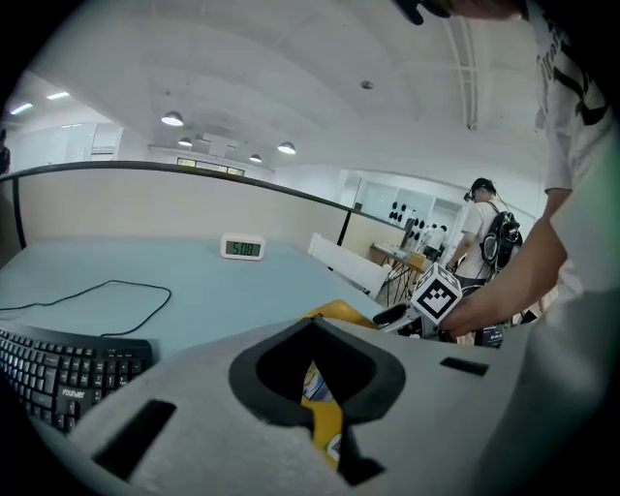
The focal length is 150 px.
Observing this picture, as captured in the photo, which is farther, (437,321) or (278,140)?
(278,140)

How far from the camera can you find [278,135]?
178.31 inches

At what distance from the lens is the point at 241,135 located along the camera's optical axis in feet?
14.86

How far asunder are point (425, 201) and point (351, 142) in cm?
286.4

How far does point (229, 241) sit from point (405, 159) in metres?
3.64

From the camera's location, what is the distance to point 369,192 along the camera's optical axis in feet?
15.70

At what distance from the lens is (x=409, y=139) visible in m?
2.38

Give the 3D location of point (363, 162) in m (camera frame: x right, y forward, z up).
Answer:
(1.351, 3.223, 2.083)

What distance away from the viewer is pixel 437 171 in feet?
6.96

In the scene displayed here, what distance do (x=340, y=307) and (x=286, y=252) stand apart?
0.34 m

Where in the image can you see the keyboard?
(68,369)

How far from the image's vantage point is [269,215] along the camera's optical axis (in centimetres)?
66.5

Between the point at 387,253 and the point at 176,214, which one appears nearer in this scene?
the point at 176,214

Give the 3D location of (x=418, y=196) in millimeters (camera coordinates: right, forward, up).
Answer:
(3426, 3802, 1547)

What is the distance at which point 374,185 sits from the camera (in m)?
4.64

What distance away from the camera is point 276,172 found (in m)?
5.78

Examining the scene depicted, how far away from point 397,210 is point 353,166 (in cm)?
216.9

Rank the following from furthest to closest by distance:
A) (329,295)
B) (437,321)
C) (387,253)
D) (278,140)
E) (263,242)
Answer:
1. (278,140)
2. (387,253)
3. (263,242)
4. (329,295)
5. (437,321)

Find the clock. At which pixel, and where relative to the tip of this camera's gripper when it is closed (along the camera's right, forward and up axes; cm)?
[243,249], offset (-21.8, 32.8, 4.0)
